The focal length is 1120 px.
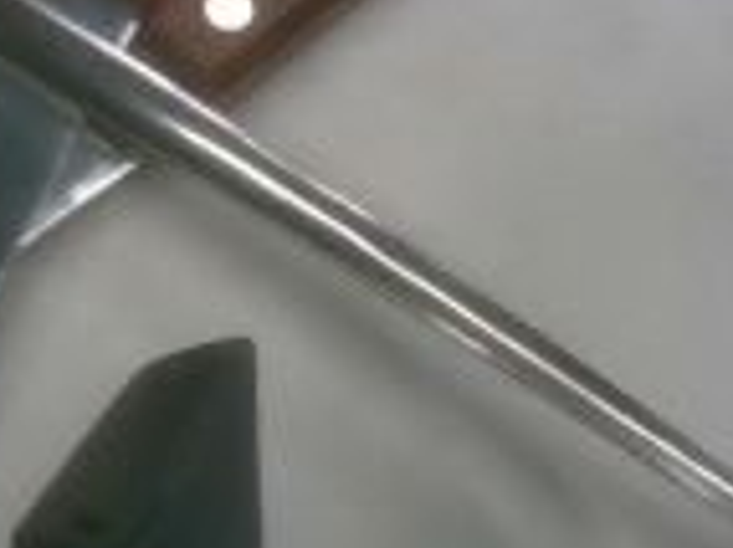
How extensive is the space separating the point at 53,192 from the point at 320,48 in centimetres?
4.0

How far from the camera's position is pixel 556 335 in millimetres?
142

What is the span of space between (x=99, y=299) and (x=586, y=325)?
0.06 meters

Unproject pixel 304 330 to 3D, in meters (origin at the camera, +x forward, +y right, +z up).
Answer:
(0.138, -0.007, -0.007)

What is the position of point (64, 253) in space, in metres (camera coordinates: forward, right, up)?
(0.137, -0.036, 0.002)

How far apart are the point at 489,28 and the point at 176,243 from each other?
2.06 inches

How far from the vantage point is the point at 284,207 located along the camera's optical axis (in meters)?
0.13

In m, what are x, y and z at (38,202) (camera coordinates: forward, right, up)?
(0.131, -0.037, 0.008)

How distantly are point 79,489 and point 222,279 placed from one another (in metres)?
0.07

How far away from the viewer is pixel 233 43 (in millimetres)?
138

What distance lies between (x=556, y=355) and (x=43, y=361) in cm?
6.2

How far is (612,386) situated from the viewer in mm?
138

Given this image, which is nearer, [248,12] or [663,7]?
[248,12]

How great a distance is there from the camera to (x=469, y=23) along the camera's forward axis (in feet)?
0.51

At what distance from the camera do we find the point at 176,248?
0.457 ft

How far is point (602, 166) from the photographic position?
15.0 centimetres

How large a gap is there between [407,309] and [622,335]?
0.03m

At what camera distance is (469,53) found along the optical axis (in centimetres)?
15.3

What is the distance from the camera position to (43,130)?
5.26 inches

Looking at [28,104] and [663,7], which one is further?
[663,7]
